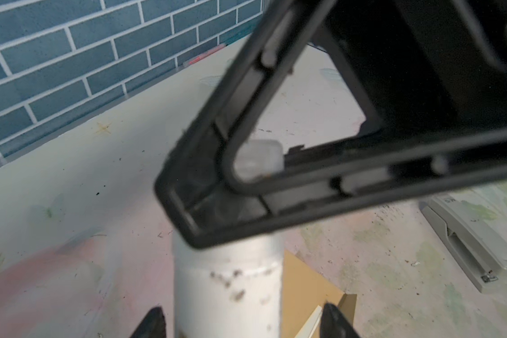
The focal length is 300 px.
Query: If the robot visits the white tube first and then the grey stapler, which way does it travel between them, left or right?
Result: Right.
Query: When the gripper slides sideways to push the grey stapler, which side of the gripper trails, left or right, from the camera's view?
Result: Left.
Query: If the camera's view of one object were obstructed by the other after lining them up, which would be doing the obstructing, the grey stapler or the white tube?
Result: The white tube.
